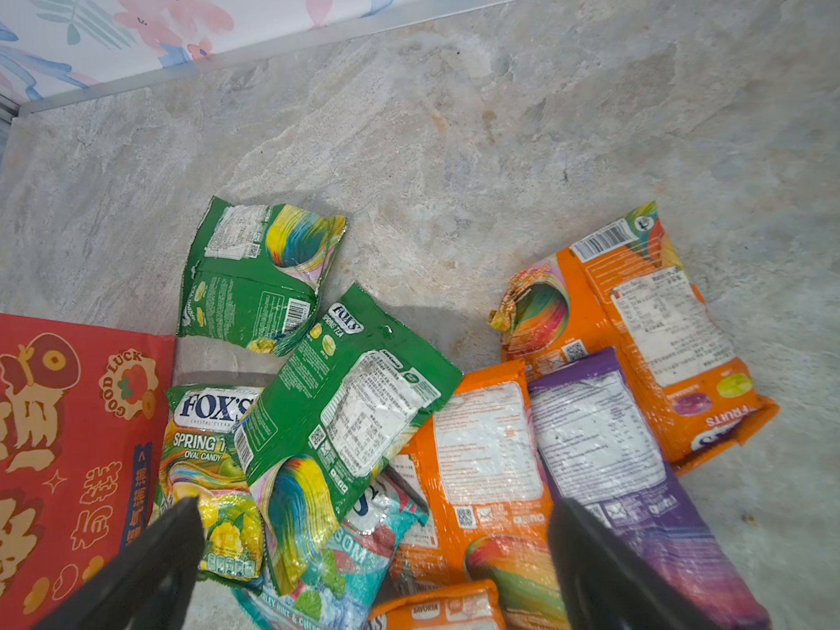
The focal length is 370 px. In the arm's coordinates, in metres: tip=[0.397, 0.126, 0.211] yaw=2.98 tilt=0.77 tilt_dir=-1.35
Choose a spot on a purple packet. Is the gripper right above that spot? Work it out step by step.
Purple packet: at (597, 443)
Where the gripper would land: (454, 450)
Error right in the image ≈ 0.079 m
Error up in the image ≈ 0.006 m
Image right, in the arm's axes = (cos(yaw), sin(yaw)) = (cos(2.98), sin(2.98)) = (-0.987, 0.161)
Image up, in the arm's axes = (-sin(yaw), cos(yaw)) = (-0.161, -0.987)
Move = error right × image right + error up × image up = 0.079 × (-0.987, 0.161) + 0.006 × (-0.161, -0.987) = (-0.079, 0.007) m
New position = tip + move = (0.397, 0.126) + (-0.079, 0.007) = (0.318, 0.133) m
Length of the move = √((-0.079)² + 0.007²) = 0.079 m
Lined up (within 0.02 m)? 0.079 ≥ 0.02, so no
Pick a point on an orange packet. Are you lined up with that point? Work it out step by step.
Orange packet: at (612, 292)
Where the gripper would land: (454, 450)
Error right in the image ≈ 0.099 m
Error up in the image ≈ 0.088 m
Image right, in the arm's axes = (cos(yaw), sin(yaw)) = (cos(2.98), sin(2.98)) = (-0.987, 0.161)
Image up, in the arm's axes = (-sin(yaw), cos(yaw)) = (-0.161, -0.987)
Move = error right × image right + error up × image up = 0.099 × (-0.987, 0.161) + 0.088 × (-0.161, -0.987) = (-0.112, -0.071) m
New position = tip + move = (0.397, 0.126) + (-0.112, -0.071) = (0.285, 0.055) m
Length of the move = √((-0.112)² + (-0.071)²) = 0.133 m
Lined up (within 0.02 m)? 0.133 ≥ 0.02, so no
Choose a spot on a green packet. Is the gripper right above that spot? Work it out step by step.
Green packet: at (363, 382)
Where the gripper would land: (454, 450)
Error right in the image ≈ -0.060 m
Error up in the image ≈ 0.041 m
Image right, in the arm's axes = (cos(yaw), sin(yaw)) = (cos(2.98), sin(2.98)) = (-0.987, 0.161)
Image up, in the arm's axes = (-sin(yaw), cos(yaw)) = (-0.161, -0.987)
Move = error right × image right + error up × image up = -0.060 × (-0.987, 0.161) + 0.041 × (-0.161, -0.987) = (0.053, -0.050) m
New position = tip + move = (0.397, 0.126) + (0.053, -0.050) = (0.450, 0.076) m
Length of the move = √(0.053² + (-0.050)²) = 0.073 m
Lined up (within 0.02 m)? 0.073 ≥ 0.02, so no
